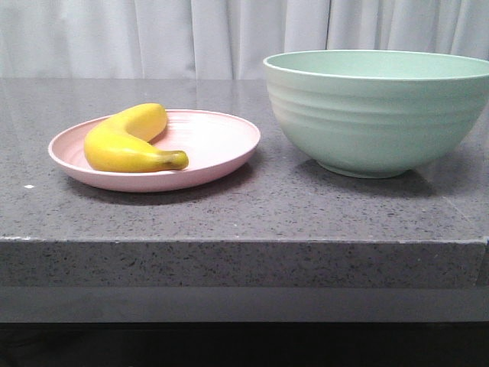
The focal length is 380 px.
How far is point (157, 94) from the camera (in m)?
0.85
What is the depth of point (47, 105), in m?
0.86
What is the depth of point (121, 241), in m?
0.25
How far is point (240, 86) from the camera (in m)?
0.85
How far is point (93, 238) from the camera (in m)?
0.25
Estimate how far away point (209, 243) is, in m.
0.25
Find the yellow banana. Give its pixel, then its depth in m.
(121, 143), 0.285 m
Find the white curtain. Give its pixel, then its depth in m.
(40, 39), 0.805 m
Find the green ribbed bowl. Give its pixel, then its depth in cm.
(357, 114), 27.0 cm
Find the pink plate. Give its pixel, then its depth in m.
(216, 141), 0.429 m
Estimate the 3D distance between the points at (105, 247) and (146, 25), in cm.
66.4
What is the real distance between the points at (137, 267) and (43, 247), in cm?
6.3
